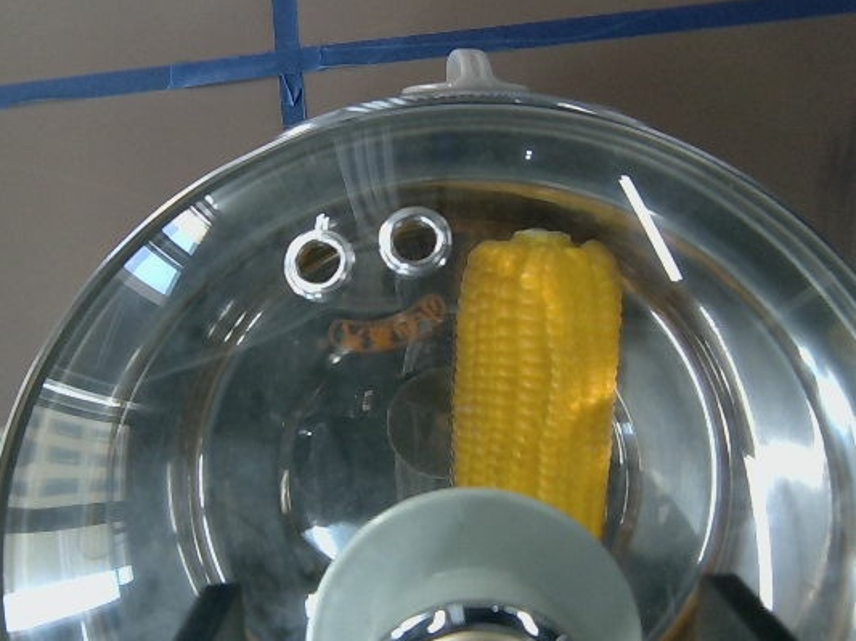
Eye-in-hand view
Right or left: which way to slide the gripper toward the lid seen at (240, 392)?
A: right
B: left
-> B
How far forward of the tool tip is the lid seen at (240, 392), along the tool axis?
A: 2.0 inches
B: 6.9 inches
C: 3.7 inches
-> C
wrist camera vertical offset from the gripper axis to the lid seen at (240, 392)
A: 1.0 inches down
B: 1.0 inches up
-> B
